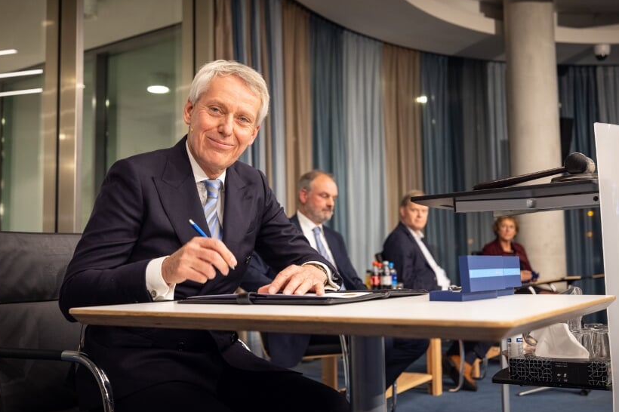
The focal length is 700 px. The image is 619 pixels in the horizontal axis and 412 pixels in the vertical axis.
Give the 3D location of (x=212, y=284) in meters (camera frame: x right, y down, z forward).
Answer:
(-0.23, 0.19, 1.66)

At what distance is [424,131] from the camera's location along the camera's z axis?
287 inches

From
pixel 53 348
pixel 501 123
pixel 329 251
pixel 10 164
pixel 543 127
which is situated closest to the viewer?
pixel 53 348

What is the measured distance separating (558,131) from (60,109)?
4.36 meters

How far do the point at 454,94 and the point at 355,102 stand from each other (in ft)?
5.27

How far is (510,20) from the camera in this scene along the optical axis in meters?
6.48

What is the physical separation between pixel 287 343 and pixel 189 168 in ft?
5.71

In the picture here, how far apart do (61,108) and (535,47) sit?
430 cm

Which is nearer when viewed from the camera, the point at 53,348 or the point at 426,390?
the point at 53,348

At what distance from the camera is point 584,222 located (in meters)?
7.80

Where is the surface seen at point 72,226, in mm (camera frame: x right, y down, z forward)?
(-1237, 108, 3667)

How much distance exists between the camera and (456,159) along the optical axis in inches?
296

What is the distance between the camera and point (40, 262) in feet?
6.12

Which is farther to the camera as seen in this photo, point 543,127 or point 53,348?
point 543,127

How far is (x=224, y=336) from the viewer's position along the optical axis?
1.60 meters

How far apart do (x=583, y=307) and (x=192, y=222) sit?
2.54 ft

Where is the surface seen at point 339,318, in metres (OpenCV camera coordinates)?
(0.04, 0.16, 1.00)

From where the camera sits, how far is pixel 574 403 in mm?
4004

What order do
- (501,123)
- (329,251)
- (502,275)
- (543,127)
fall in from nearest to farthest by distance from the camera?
(502,275)
(329,251)
(543,127)
(501,123)

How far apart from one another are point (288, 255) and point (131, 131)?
2724 millimetres

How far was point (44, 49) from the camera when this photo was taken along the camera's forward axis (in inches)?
145

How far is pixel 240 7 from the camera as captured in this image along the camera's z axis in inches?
198

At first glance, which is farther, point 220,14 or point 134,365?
point 220,14
